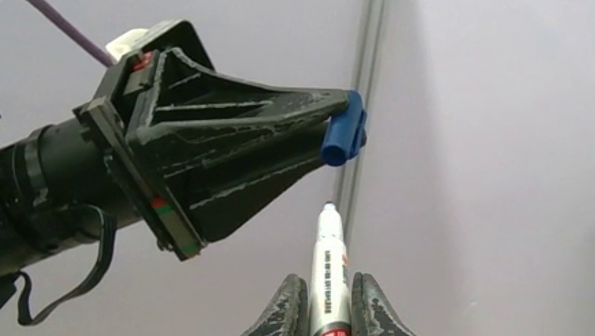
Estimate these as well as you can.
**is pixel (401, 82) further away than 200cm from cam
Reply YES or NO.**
NO

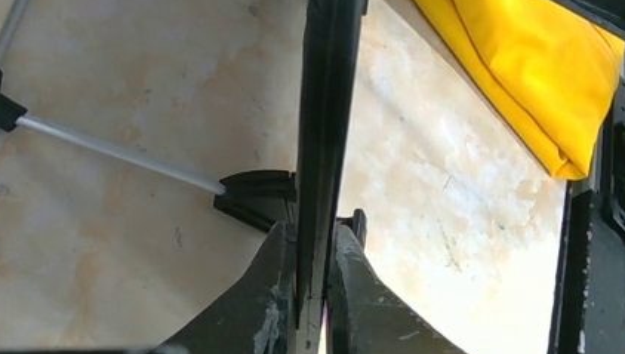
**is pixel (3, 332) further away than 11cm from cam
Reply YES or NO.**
YES

